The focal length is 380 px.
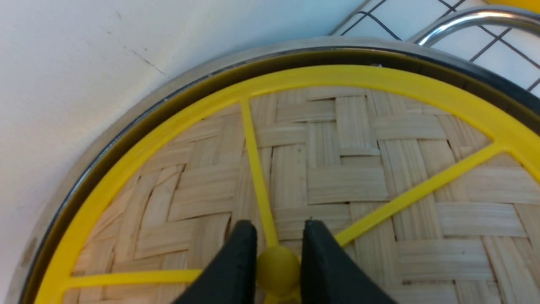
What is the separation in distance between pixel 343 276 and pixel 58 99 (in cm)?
13.3

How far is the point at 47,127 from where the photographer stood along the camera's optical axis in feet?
0.526

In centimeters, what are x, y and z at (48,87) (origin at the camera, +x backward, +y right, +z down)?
(-14.6, -8.5, -2.7)

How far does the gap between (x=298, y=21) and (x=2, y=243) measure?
8.10 inches

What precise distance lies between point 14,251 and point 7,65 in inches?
4.80

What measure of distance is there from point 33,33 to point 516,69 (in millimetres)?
262

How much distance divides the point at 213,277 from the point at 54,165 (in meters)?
0.134

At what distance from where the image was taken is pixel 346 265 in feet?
0.291

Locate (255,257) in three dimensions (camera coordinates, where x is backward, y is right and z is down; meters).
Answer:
(-0.100, -0.004, 0.027)

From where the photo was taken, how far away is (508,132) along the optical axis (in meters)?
0.150

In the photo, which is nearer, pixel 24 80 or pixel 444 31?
pixel 24 80

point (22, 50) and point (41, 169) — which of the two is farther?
point (41, 169)

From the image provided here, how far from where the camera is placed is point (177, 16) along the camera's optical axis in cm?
16.5

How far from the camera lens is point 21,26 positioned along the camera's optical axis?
0.124 m

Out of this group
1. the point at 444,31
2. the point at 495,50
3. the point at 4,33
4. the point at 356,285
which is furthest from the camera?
the point at 495,50

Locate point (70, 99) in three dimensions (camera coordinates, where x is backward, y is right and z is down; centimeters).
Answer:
(-15.8, -8.3, -2.4)

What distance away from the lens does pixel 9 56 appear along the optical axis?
5.01 inches

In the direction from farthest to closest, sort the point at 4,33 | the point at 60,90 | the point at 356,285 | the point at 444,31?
the point at 444,31
the point at 60,90
the point at 4,33
the point at 356,285

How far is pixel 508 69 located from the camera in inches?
9.58

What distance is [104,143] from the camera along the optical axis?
0.584 feet

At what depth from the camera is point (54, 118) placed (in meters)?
0.159

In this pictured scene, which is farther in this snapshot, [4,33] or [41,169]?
[41,169]

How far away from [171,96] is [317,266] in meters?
0.120
